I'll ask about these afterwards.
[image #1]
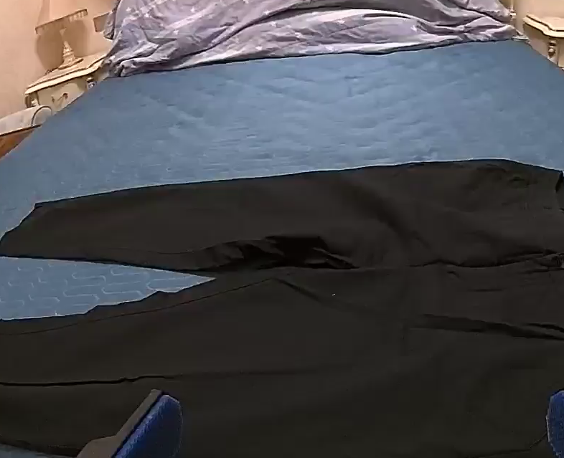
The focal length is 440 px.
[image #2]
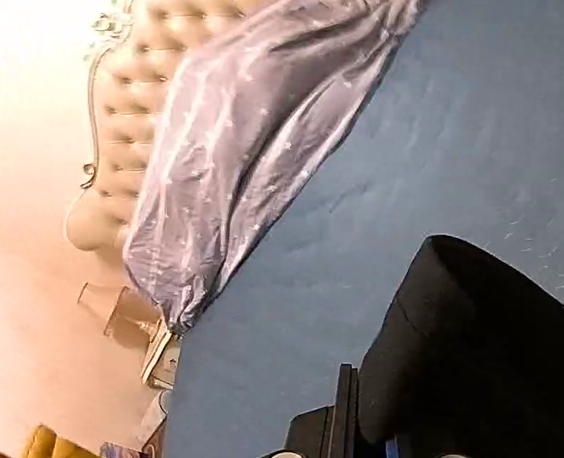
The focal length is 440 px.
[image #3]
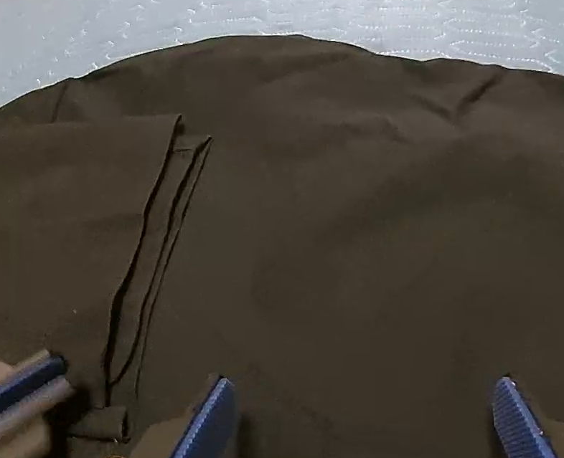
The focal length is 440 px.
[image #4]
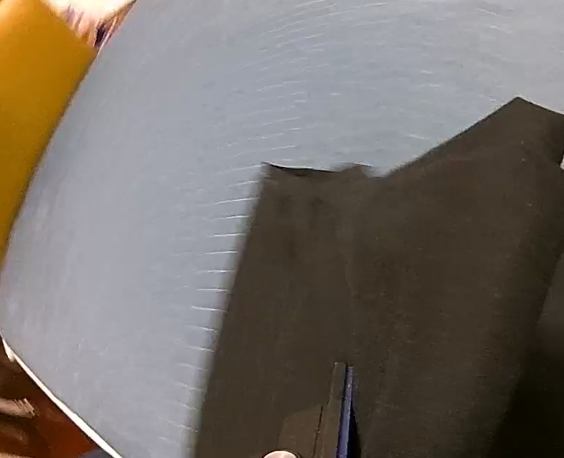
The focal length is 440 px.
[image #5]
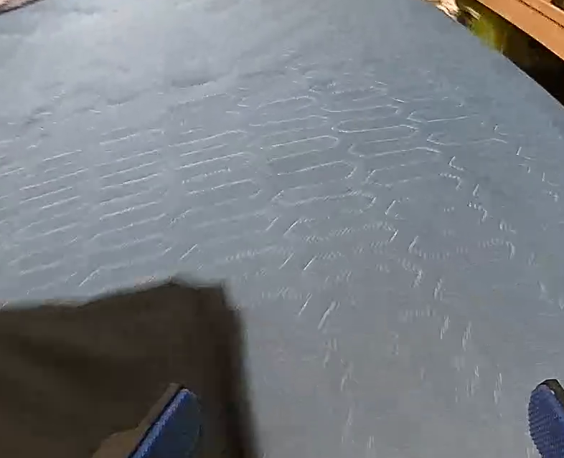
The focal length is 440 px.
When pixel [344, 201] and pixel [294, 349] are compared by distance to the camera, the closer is pixel [294, 349].
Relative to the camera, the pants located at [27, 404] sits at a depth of 0.17 m.
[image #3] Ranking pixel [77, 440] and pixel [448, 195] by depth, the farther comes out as pixel [448, 195].
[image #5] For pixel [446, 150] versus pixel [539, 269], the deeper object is pixel [446, 150].
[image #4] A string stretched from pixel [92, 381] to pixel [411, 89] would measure 0.44 m.
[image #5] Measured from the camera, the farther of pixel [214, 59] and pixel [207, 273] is pixel [214, 59].
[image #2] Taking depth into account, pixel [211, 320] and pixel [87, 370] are 1.08 m apart.
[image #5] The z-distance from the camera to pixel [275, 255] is 0.26 m.
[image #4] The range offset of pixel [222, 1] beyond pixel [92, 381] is 0.24 m.
